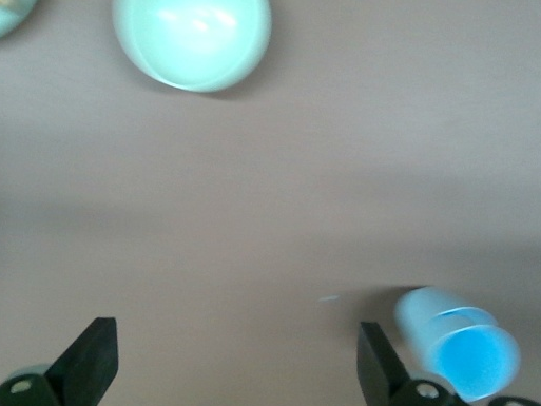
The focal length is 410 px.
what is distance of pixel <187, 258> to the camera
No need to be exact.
0.48 m
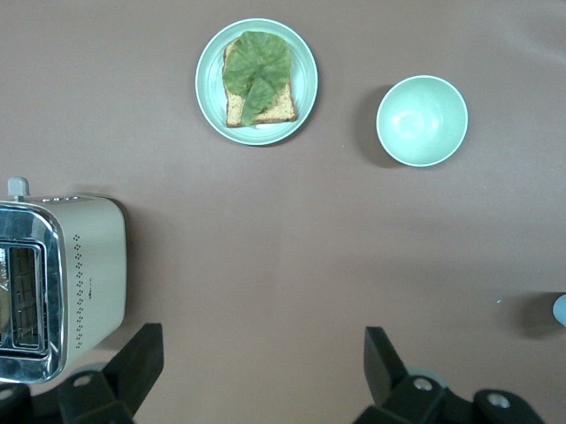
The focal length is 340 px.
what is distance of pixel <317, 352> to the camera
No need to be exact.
0.62 m
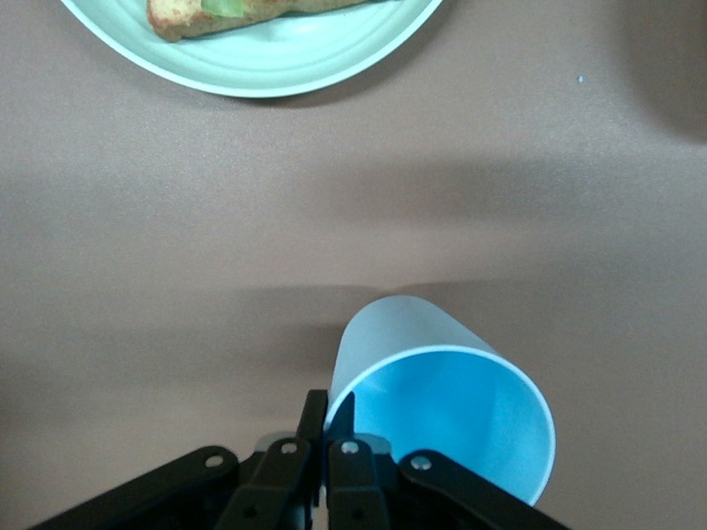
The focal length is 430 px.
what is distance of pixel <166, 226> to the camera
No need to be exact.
0.22 m
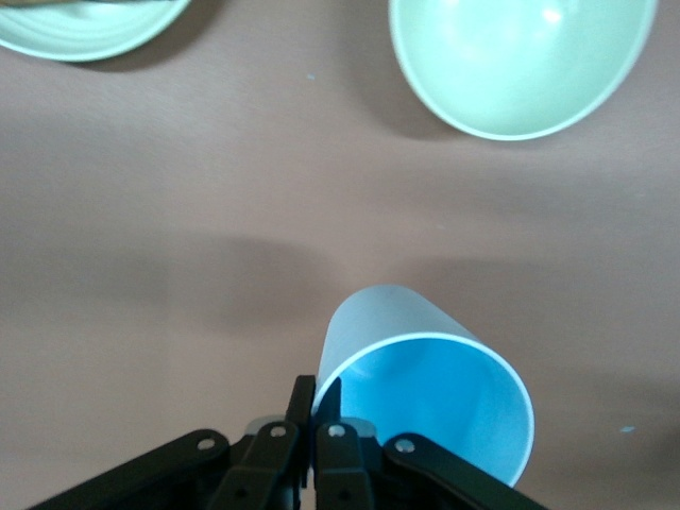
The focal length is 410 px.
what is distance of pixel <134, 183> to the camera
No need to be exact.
0.29 m
